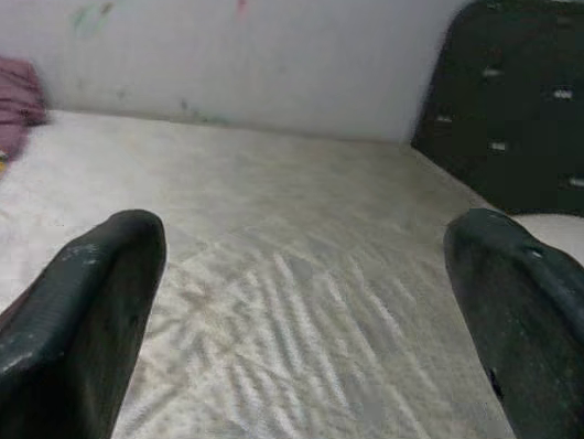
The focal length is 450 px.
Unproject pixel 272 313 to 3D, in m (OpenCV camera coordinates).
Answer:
(-0.030, 0.144, 0.684)

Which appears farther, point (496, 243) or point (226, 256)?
point (226, 256)

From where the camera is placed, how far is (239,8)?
130.3 centimetres

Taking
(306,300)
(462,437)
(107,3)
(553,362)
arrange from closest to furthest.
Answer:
(553,362) < (462,437) < (306,300) < (107,3)

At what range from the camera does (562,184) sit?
1.081 m

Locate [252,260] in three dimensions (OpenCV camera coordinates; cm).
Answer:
(-7.0, 7.4, 80.0)

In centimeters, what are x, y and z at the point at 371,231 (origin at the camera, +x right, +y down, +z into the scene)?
(17.6, 2.6, 99.3)

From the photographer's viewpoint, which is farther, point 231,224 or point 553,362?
point 231,224

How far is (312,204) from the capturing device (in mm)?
1053

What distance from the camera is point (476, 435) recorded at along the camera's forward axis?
1.853ft

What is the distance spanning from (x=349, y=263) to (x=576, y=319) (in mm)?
801

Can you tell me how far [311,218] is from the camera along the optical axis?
0.989 meters

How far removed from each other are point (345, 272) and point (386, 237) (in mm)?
198

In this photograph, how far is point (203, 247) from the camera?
2.637 feet

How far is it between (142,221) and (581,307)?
7.8 centimetres

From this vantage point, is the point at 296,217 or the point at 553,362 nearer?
the point at 553,362

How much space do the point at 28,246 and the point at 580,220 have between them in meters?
0.999

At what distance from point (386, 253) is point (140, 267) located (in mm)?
865

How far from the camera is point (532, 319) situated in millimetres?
72

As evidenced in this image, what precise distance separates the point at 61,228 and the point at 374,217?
664 millimetres

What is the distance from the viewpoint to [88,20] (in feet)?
3.975

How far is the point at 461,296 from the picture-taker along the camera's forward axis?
9.8 centimetres

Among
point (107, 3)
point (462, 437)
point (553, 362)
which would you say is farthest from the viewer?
point (107, 3)
